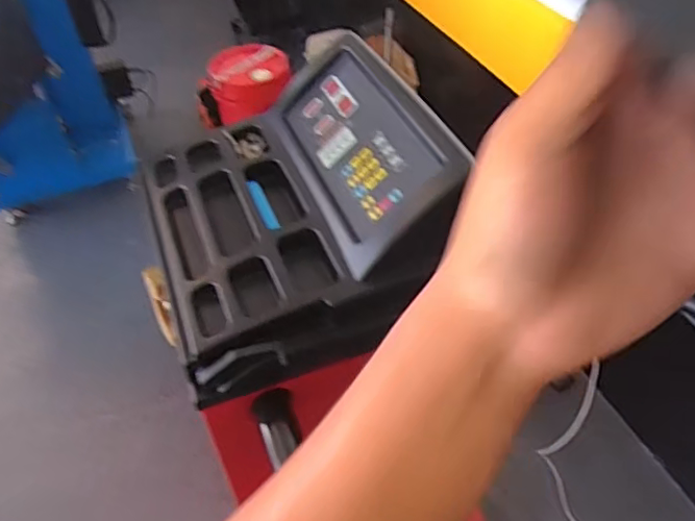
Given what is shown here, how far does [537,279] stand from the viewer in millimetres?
211

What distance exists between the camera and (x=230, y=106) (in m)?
2.052

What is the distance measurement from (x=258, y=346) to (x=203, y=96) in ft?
5.431

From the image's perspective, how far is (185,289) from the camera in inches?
38.44

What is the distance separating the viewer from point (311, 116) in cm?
115.6

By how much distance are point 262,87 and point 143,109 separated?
2.483 ft

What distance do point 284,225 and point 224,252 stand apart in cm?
11.2

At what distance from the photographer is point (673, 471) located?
1487 mm

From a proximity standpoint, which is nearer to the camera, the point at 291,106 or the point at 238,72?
the point at 291,106

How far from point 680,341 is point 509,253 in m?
1.397

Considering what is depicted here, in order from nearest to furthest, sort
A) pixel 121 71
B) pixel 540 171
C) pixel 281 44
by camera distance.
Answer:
pixel 540 171, pixel 121 71, pixel 281 44

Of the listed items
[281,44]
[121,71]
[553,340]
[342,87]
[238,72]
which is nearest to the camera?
[553,340]

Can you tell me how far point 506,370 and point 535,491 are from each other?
1.340m

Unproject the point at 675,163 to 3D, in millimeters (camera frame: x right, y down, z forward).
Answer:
(117, -35, 226)

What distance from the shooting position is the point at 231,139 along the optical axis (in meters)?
1.203

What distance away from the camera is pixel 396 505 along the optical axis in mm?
226

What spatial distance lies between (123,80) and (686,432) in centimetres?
215.1

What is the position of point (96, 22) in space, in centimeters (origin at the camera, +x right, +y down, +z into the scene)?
(-82.4, -78.1, 193.9)

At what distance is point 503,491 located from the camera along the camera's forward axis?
142.8 centimetres

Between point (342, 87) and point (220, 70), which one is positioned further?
point (220, 70)

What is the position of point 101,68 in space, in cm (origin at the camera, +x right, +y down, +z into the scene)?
(-89.2, -69.7, 214.5)

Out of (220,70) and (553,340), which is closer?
(553,340)

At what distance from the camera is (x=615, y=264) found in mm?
219
